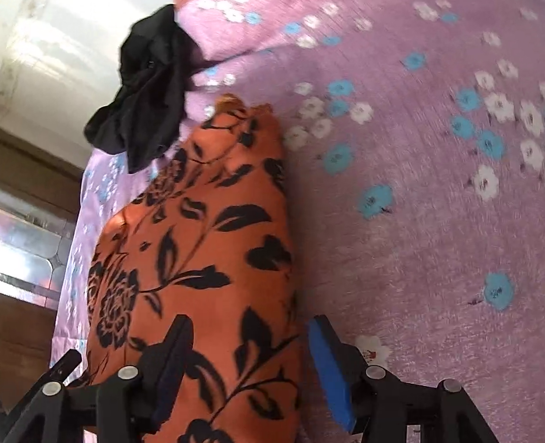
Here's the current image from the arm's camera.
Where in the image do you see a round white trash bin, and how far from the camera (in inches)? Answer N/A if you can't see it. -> N/A
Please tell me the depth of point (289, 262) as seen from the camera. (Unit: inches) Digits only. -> 6.0
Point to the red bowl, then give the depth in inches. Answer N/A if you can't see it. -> N/A
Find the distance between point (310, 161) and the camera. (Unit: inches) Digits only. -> 8.0
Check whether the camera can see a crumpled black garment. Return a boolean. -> True
